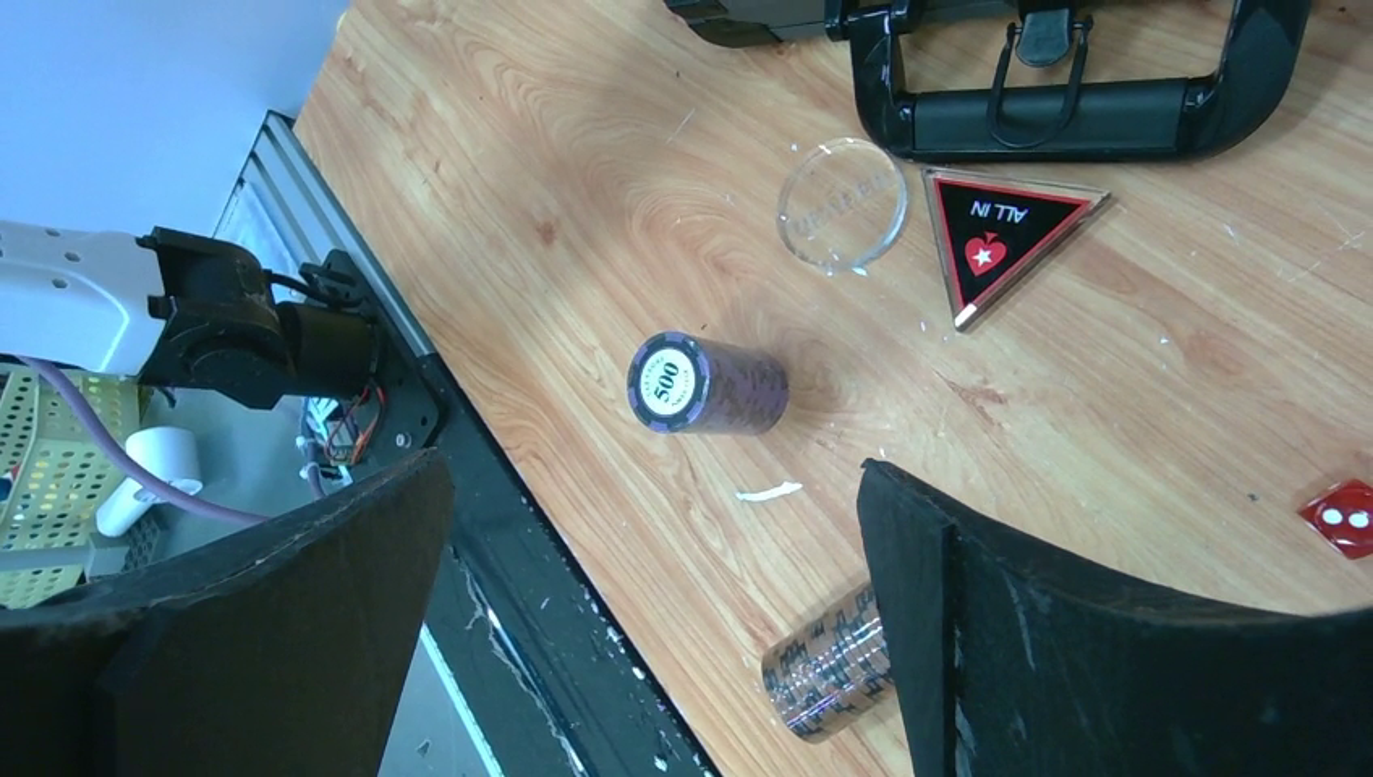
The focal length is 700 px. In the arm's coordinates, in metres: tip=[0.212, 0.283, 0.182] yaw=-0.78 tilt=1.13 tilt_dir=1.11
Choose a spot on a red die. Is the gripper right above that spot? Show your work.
Red die: pixel (1336, 513)
Where the gripper would land: (893, 478)
Gap right in the picture ≈ 0.132 m
Gap up in the picture ≈ -0.013 m
Picture right, in the arm's axes = (cos(yaw), sin(yaw)) = (cos(-0.78), sin(-0.78)) = (0.711, -0.703)
Picture up, in the arm's axes = (-sin(yaw), cos(yaw)) = (0.703, 0.711)
Move = gap right × picture right + gap up × picture up = 0.132 × (0.711, -0.703) + (-0.013) × (0.703, 0.711) = (0.085, -0.102) m
Goal = tip + move = (0.212, 0.283) + (0.085, -0.102) = (0.297, 0.181) m
Distance to move = √(0.085² + (-0.102)²) = 0.133 m
Lined up (within 0.02 m)? 0.133 ≥ 0.02, so no
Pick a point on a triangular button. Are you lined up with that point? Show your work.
Triangular button: pixel (1003, 219)
Where the gripper would land: (893, 478)
Gap right in the picture ≈ 0.051 m
Gap up in the picture ≈ 0.097 m
Picture right, in the arm's axes = (cos(yaw), sin(yaw)) = (cos(-0.78), sin(-0.78)) = (0.711, -0.703)
Picture up, in the arm's axes = (-sin(yaw), cos(yaw)) = (0.703, 0.711)
Move = gap right × picture right + gap up × picture up = 0.051 × (0.711, -0.703) + 0.097 × (0.703, 0.711) = (0.104, 0.033) m
Goal = tip + move = (0.212, 0.283) + (0.104, 0.033) = (0.316, 0.316) m
Distance to move = √(0.104² + 0.033²) = 0.109 m
Lined up (within 0.02 m)? 0.109 ≥ 0.02, so no
